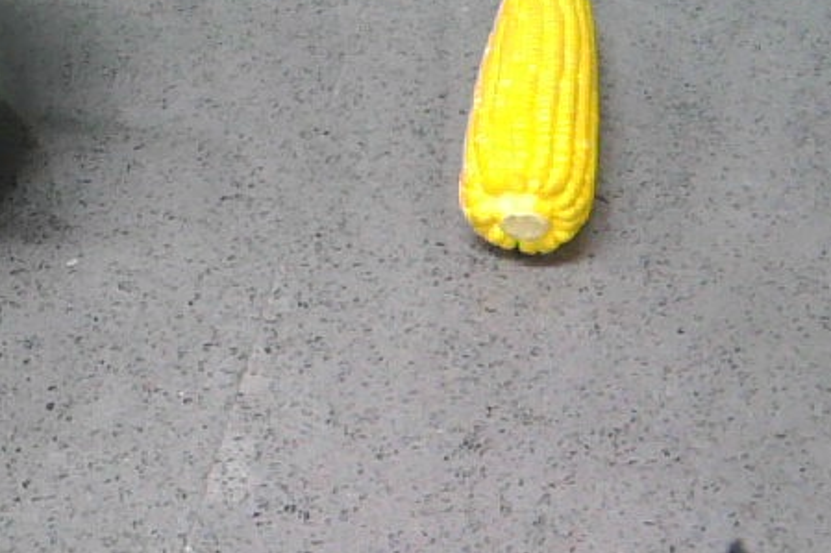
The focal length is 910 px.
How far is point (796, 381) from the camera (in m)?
0.33
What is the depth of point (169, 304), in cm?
34.5
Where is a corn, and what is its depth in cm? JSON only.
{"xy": [530, 161], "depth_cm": 33.3}
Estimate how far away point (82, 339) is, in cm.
33.4
